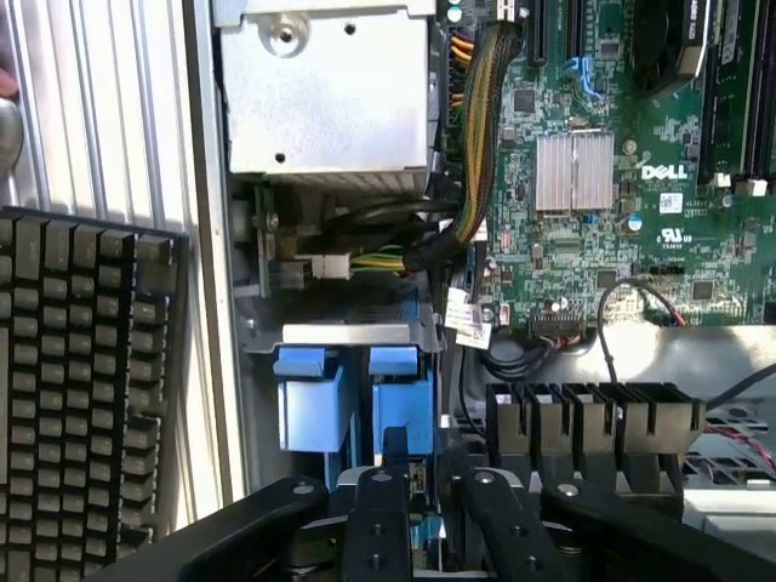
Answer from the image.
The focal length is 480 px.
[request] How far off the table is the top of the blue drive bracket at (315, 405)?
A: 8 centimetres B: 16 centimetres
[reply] B
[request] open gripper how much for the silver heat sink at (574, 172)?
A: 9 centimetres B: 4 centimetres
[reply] B
